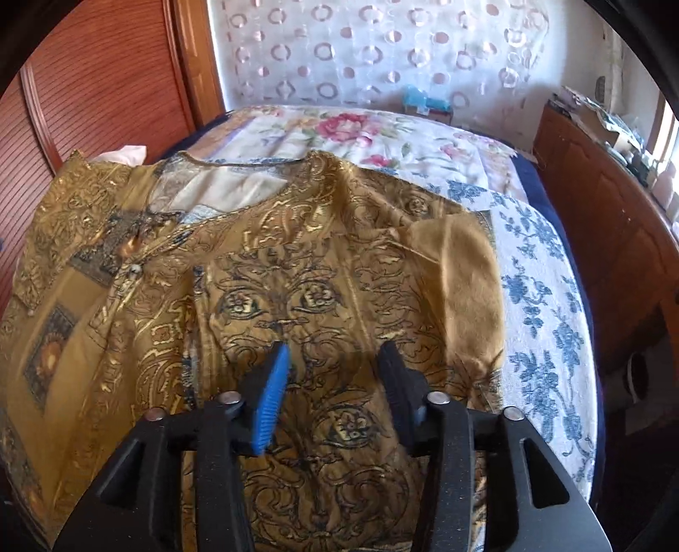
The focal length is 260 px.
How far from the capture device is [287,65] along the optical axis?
4.558ft

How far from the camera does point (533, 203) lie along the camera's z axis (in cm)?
64.0

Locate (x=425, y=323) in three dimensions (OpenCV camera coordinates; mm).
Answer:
(50, 22, 132)

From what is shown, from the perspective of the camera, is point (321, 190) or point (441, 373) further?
point (321, 190)

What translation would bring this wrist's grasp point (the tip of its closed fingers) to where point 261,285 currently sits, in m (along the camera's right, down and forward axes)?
(-0.043, -0.034, 0.021)

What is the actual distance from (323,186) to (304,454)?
0.19 m

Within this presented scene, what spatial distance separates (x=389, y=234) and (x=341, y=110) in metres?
1.16

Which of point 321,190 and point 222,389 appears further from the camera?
point 321,190

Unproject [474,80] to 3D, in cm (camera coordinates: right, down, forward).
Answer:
(92.2, -130.4, 112.4)

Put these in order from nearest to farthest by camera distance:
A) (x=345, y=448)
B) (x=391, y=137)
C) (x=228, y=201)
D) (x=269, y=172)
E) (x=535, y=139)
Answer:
(x=345, y=448), (x=228, y=201), (x=269, y=172), (x=391, y=137), (x=535, y=139)

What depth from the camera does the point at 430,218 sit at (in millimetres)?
182

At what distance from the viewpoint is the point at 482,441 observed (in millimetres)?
58

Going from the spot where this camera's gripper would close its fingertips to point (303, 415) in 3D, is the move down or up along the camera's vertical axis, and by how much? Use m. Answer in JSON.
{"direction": "down", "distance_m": 0.025}

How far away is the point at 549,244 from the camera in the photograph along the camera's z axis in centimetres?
17.0

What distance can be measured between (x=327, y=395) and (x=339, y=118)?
1133 mm

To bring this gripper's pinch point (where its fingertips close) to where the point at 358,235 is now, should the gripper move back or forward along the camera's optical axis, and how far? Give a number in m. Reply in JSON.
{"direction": "forward", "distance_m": 0.044}

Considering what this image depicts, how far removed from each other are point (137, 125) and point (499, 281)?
1.19m

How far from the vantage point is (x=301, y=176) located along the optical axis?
21.1cm

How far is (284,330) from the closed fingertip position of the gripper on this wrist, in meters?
0.03

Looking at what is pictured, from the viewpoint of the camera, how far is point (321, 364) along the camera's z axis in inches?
4.89

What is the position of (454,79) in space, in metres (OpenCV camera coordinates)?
(0.796, -1.319, 1.184)

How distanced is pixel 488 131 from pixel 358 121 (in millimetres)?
1136

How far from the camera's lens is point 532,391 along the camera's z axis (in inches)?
4.21

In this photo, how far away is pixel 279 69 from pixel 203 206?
1943mm

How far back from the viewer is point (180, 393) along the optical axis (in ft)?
0.34

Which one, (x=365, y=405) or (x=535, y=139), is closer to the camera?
(x=365, y=405)

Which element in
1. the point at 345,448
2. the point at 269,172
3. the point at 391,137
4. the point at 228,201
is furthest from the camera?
the point at 391,137
